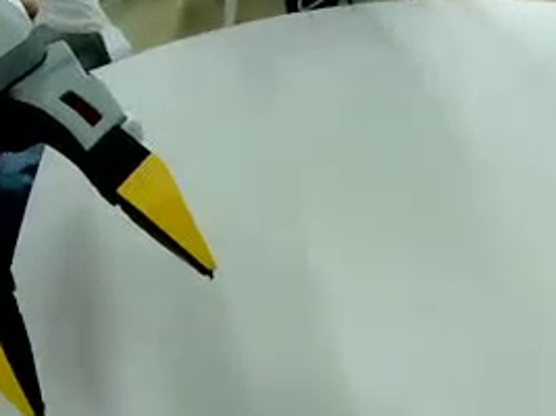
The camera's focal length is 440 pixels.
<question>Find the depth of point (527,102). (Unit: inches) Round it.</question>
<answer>approx. 15 in</answer>
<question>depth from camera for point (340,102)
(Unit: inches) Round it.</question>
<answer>approx. 16 in</answer>
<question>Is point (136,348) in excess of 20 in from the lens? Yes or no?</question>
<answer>no</answer>
